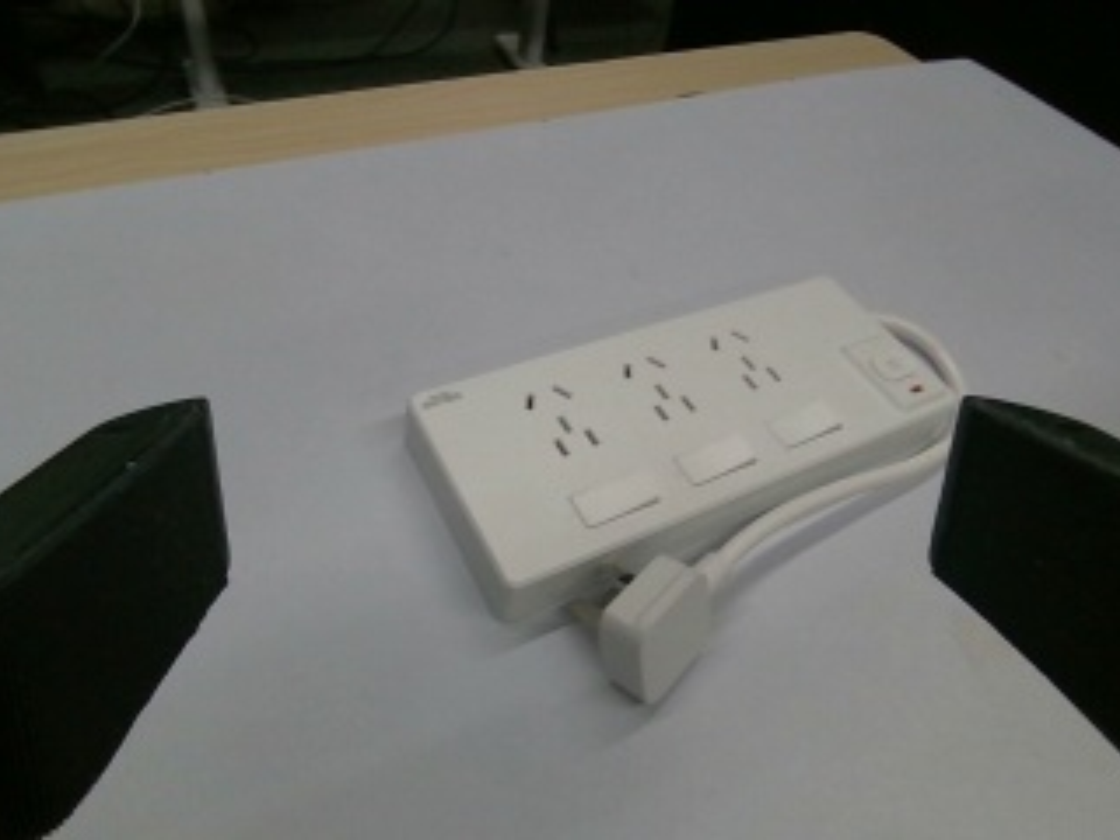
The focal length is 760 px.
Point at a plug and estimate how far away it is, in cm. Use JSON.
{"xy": [659, 614], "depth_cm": 22.4}
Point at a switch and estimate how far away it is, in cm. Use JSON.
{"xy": [715, 460], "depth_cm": 27.5}
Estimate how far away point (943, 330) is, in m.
0.382
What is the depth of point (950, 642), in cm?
26.9
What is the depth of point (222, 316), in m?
0.328
